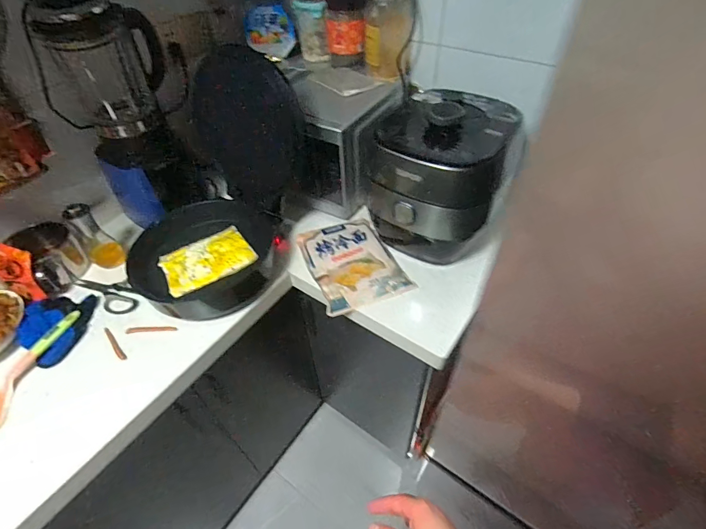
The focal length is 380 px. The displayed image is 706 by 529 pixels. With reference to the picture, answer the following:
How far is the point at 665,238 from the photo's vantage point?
0.453 m

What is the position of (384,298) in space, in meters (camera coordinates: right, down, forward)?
(0.068, 0.073, 0.806)

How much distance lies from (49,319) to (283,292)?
0.469 m

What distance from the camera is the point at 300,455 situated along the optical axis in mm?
1448

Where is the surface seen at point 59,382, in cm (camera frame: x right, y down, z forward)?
(-55.5, 22.4, 71.0)

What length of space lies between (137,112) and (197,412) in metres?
1.003

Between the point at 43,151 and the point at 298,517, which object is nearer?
the point at 43,151

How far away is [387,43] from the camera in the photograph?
35.81 inches

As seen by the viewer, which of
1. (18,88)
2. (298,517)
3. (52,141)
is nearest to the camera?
(18,88)

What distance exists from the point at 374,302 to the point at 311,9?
761mm

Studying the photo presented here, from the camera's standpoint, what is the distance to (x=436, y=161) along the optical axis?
0.728 meters

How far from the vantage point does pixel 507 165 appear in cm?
68.0

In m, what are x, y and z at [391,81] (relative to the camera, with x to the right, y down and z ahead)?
(0.099, -0.467, 0.958)

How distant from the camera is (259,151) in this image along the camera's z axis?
0.903 metres

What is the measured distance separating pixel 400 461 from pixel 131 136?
4.296ft

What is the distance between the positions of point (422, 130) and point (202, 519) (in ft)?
4.520

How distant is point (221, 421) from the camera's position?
53.43 inches

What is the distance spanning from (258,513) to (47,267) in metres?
1.069

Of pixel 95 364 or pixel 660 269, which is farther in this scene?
pixel 95 364

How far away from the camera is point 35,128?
0.765 m

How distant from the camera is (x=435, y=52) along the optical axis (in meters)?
0.933

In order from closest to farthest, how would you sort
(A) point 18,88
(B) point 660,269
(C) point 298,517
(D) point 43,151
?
(B) point 660,269
(A) point 18,88
(D) point 43,151
(C) point 298,517

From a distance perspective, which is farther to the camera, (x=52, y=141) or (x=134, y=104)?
(x=52, y=141)
